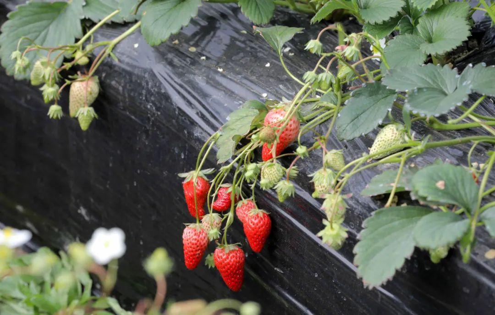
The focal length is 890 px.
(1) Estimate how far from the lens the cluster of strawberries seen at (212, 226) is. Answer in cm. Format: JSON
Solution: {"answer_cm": 69}
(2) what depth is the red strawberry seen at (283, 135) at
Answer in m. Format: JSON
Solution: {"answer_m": 0.66}
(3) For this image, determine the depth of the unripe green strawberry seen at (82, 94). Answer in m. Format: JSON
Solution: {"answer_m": 0.82}
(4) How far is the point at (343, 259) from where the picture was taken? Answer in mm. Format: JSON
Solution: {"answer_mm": 656}
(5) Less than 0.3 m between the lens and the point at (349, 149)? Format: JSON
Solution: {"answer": false}
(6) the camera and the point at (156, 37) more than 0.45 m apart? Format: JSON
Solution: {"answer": true}
